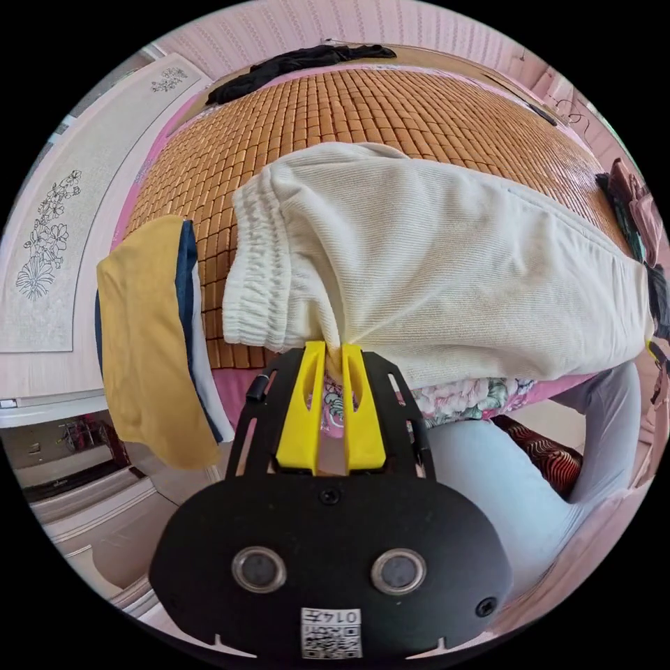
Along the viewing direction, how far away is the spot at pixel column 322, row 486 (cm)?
4.9
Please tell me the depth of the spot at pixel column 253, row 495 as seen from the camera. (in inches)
1.7
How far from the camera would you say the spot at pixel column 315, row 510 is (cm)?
4.2
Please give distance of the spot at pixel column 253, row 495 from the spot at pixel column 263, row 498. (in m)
0.003
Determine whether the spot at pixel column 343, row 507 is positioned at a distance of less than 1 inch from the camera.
Nope
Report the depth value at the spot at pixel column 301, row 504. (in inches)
1.7
